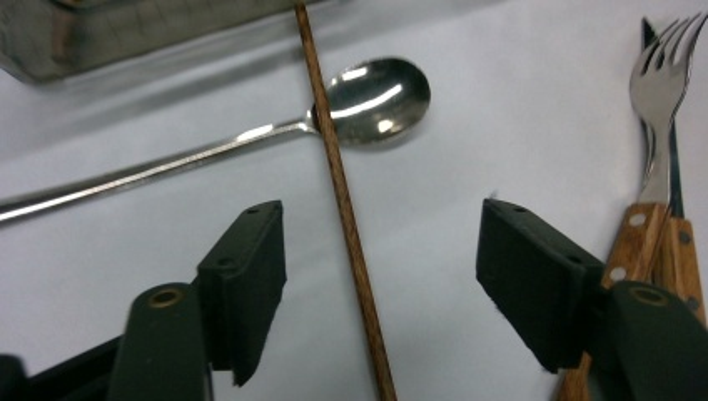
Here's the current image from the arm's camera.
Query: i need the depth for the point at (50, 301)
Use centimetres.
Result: 13.0
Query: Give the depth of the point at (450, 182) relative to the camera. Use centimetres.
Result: 15.8
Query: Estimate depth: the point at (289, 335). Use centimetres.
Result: 13.7
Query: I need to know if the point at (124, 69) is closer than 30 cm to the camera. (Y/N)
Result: Y
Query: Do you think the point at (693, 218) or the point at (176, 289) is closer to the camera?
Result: point at (176, 289)
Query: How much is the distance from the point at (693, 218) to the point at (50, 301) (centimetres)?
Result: 27.3
